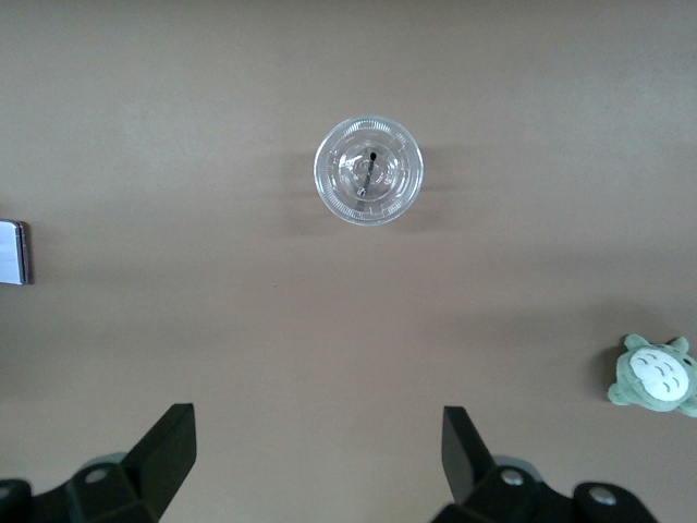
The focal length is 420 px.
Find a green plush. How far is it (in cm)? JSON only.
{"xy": [656, 376], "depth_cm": 48.5}
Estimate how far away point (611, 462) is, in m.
0.575
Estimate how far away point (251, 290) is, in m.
0.561
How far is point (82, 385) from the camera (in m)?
0.606
